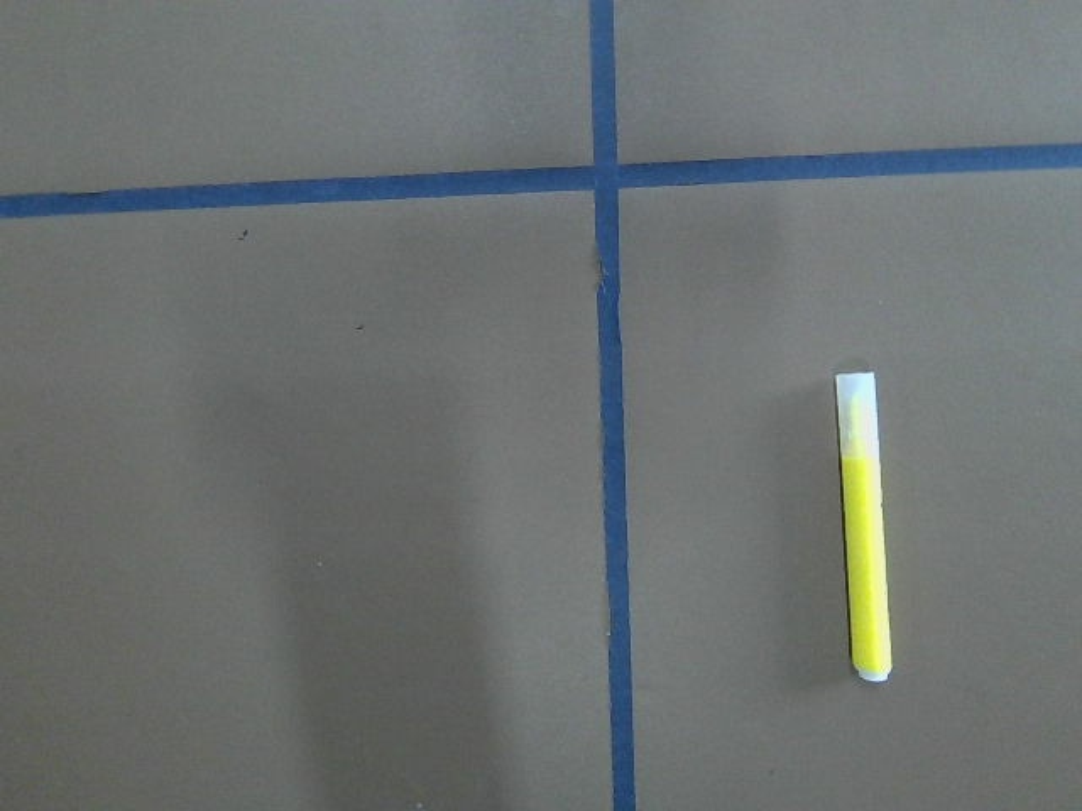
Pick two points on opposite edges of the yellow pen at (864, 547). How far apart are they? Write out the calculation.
Physical size ≈ 13.3 cm
Opposite edges: (855, 374), (872, 681)
Apparent size = √((872 − 855)² + (681 − 374)²) = 307 px
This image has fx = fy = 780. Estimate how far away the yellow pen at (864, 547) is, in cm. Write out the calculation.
Depth = focal length × physical size / apparent size = 780 × 13.3 / 307 = 33.8 cm
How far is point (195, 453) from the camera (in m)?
0.35
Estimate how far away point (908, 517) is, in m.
0.34
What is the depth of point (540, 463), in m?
0.34
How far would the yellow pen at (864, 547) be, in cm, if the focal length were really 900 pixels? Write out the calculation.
Depth = focal length × physical size / apparent size = 900 × 13.3 / 307 = 39.0 cm
